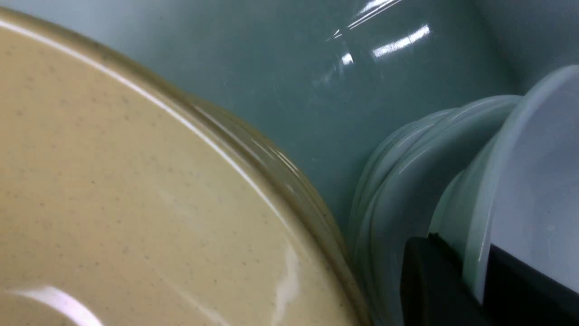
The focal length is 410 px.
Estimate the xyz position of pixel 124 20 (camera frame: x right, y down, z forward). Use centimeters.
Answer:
(-10.7, -9.5, 26.4)

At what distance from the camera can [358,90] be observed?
24.6 cm

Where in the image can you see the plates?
[113,180]

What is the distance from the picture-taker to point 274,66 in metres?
0.251

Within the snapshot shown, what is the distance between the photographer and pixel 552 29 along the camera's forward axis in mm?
182

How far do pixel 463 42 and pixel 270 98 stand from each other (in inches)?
4.59

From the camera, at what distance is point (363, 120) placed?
24.7cm

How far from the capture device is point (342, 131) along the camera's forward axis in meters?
0.249

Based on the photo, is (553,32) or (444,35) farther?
(444,35)

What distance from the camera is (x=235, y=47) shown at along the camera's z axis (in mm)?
254

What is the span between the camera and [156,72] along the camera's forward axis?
262mm

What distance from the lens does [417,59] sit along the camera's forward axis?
0.241 m

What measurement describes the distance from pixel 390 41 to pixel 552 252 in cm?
13.9

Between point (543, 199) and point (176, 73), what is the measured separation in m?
0.214

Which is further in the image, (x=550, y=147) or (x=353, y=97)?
(x=353, y=97)

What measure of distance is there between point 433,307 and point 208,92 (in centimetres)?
20.9

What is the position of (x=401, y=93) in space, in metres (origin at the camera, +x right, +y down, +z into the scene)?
(0.066, -0.044, 0.244)

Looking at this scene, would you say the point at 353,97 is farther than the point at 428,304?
Yes
